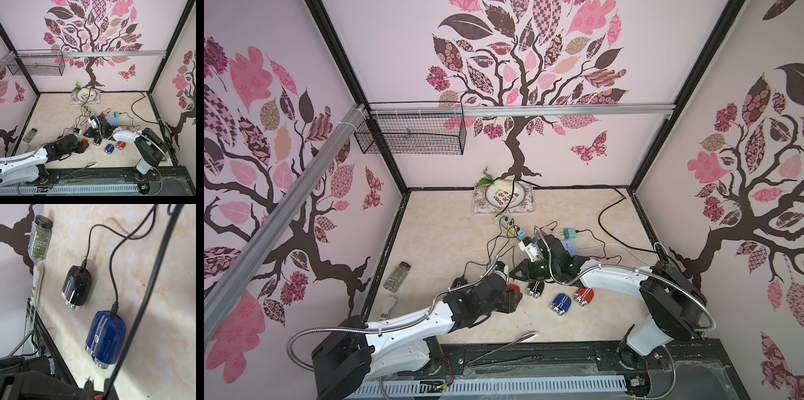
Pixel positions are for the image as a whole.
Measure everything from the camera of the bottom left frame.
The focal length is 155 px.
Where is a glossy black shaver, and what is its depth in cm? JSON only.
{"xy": [76, 290], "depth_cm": 26.6}
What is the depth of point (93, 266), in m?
0.273
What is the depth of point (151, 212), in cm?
18.1
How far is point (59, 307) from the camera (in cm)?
38.8
